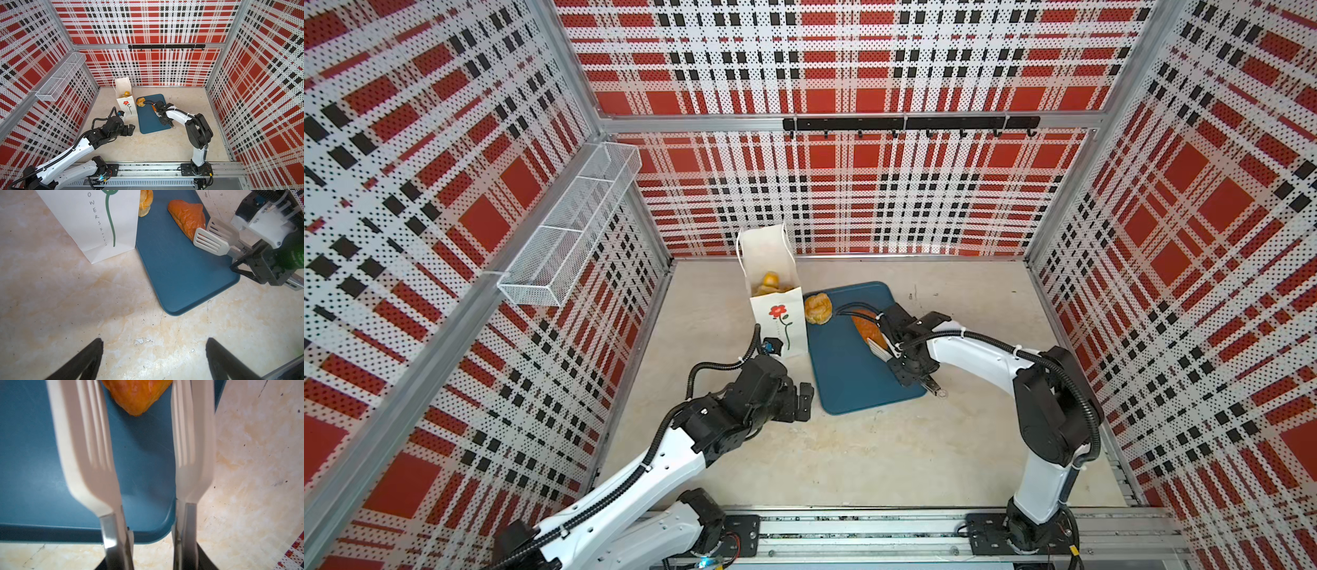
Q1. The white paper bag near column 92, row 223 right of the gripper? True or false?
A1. False.

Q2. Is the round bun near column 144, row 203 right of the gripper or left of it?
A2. left

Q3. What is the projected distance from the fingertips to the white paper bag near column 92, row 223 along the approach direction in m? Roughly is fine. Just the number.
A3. 0.11

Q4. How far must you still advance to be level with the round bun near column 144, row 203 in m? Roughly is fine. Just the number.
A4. 0.26

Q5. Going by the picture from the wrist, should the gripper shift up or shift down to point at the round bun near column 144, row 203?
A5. up

